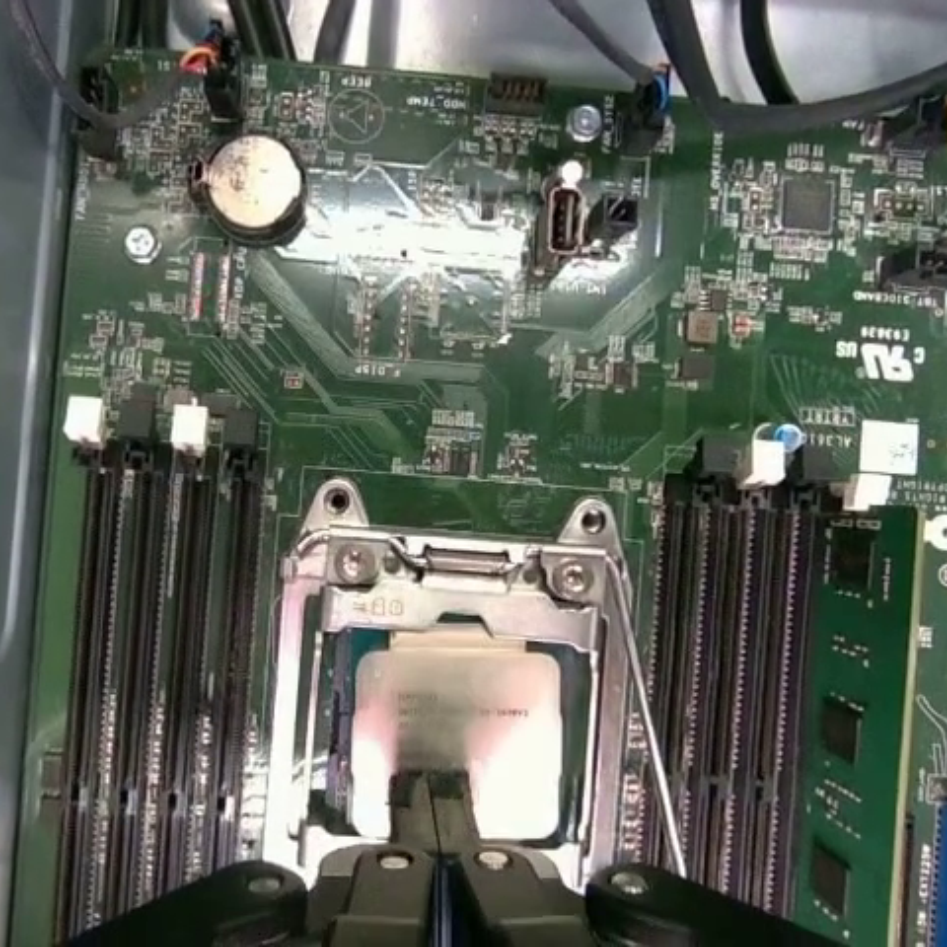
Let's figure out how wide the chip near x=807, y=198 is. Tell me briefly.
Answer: 12mm
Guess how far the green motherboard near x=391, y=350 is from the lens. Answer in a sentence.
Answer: It's 170mm away.
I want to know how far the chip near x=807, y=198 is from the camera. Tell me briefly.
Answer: Close to 173mm.
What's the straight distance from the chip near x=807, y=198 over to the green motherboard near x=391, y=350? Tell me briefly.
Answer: Looks like 100mm.
